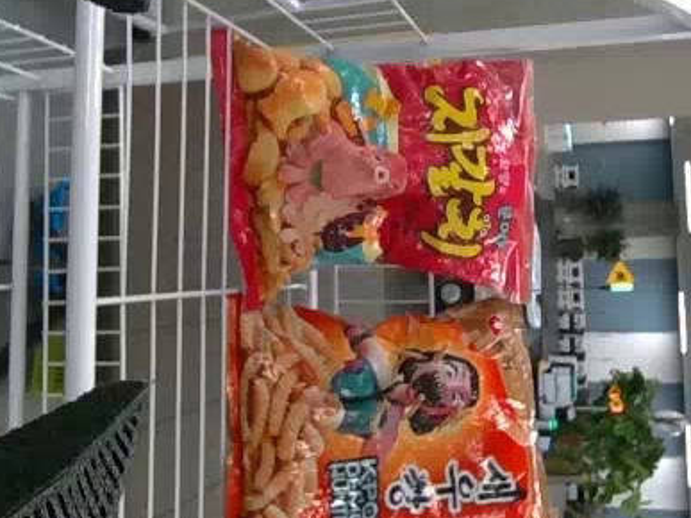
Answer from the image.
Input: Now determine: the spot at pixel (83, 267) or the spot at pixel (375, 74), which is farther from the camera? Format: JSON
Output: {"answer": "spot at pixel (375, 74)"}
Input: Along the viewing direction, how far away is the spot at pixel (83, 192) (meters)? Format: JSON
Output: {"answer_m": 0.324}
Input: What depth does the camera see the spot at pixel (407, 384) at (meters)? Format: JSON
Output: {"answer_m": 0.459}
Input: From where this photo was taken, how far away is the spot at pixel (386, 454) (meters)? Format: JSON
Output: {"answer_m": 0.444}
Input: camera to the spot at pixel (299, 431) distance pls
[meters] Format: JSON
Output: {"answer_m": 0.432}
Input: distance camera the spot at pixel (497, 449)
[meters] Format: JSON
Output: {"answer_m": 0.465}
